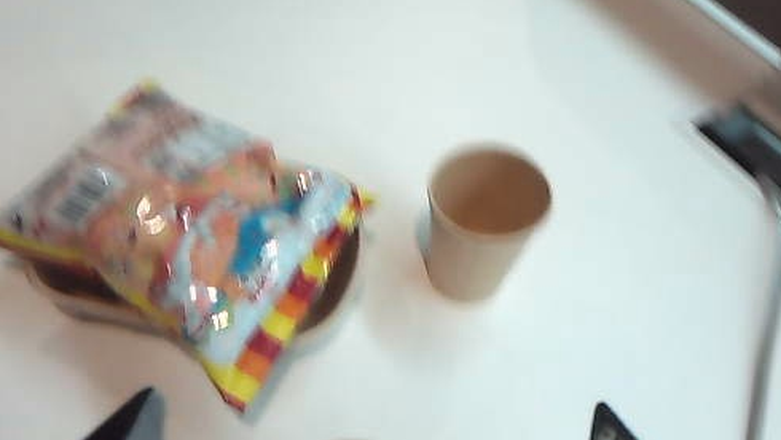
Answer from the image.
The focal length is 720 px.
1. Along the viewing direction, how far away is the paper cup at (490,196)? Reply in plain English.
Close to 46 centimetres.
2. By how much, and which way, is the paper cup at (490,196) off to the side of the gripper? Reply in plain English.
My estimate is 3 centimetres right.
